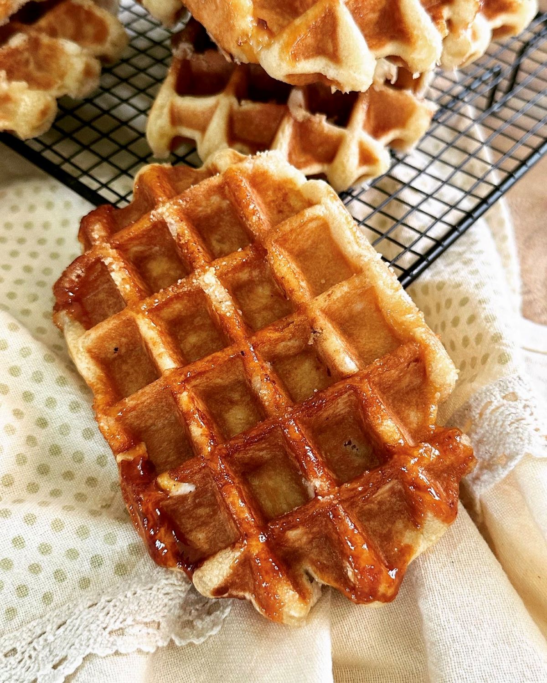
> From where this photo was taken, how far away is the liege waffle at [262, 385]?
The camera sees the liege waffle at [262, 385] at a depth of 0.224m.
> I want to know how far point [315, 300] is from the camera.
The estimated depth of point [315, 300] from the camera is 0.233m.
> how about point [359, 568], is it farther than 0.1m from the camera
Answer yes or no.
yes
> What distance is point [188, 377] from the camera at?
Measured from the camera, point [188, 377] is 0.226m away.
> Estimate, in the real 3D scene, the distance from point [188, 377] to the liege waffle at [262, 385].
A string stretched from point [188, 377] to the liege waffle at [262, 385] would measure 0.018m.
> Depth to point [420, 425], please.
In camera coordinates, point [420, 425] has a depth of 0.228m.
